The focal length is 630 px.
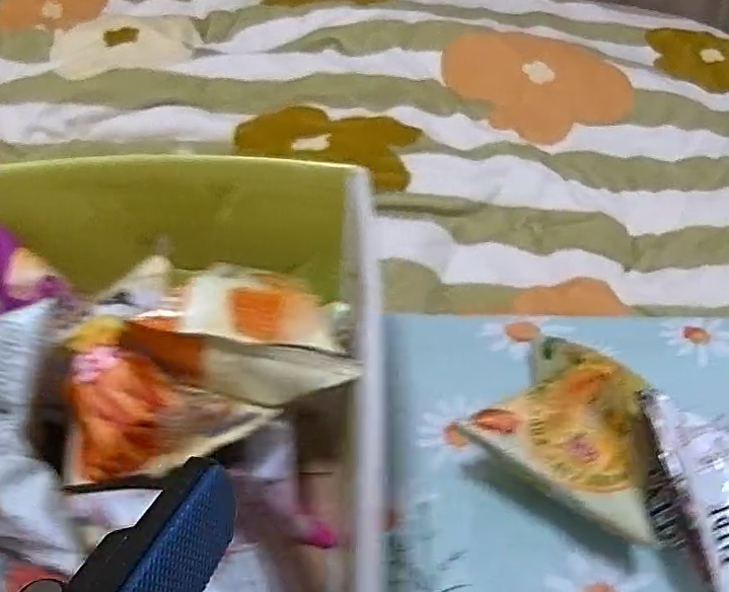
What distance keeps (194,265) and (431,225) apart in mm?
413

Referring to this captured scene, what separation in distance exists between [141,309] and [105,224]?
11.0cm

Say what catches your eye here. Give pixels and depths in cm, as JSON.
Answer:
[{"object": "green-striped floral quilt", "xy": [385, 79], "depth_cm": 91.7}, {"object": "open box", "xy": [367, 485], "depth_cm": 23.8}]

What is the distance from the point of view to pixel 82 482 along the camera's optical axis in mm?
261

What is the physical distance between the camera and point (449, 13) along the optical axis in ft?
3.499

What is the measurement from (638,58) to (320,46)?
56.4 cm

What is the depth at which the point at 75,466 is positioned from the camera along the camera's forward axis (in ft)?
0.878

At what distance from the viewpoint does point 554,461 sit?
0.981ft

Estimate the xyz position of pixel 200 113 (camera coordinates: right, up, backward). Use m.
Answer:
(-0.251, 0.267, -0.885)

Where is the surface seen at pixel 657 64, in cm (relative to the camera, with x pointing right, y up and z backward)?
(51.5, 42.7, -99.1)

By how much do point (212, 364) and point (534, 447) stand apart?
0.164m

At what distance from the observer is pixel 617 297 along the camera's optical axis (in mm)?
704

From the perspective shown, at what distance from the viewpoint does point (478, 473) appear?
37.8cm

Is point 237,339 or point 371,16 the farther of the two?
point 371,16

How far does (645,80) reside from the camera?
939mm

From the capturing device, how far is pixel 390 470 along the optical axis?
1.244ft

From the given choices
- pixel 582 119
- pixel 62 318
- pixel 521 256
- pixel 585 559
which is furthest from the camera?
pixel 582 119

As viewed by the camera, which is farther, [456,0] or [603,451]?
[456,0]
